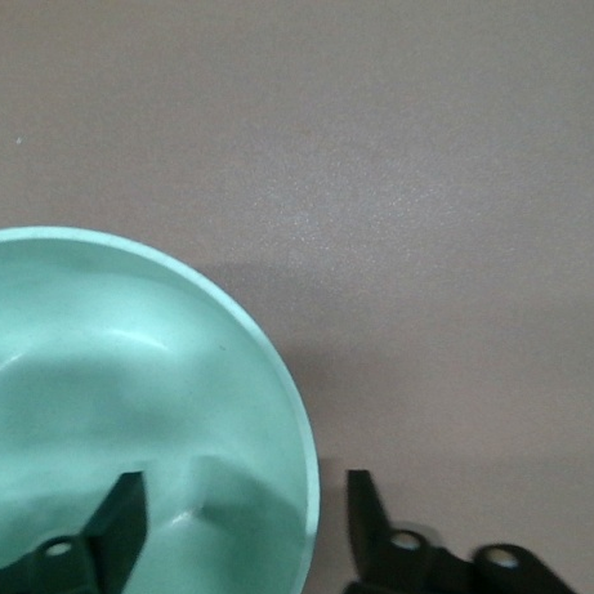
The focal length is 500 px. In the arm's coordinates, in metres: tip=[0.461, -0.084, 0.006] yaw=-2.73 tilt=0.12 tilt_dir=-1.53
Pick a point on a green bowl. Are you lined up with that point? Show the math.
Green bowl: at (58, 388)
Where the gripper would land: (246, 492)
Error right in the image ≈ -0.061 m
Error up in the image ≈ 0.036 m
Image right, in the arm's axes = (cos(yaw), sin(yaw)) = (cos(-2.73), sin(-2.73)) = (-0.916, -0.400)
Image up, in the arm's axes = (-sin(yaw), cos(yaw)) = (0.400, -0.916)
Move = error right * image right + error up * image up = -0.061 * (-0.916, -0.400) + 0.036 * (0.400, -0.916) = (0.070, -0.009) m
Target = tip + move = (0.461, -0.084) + (0.070, -0.009) = (0.531, -0.093) m
Distance to move = sqrt(0.070^2 + (-0.009)^2) = 0.071 m
Lined up (within 0.02 m)? 0.071 >= 0.02, so no
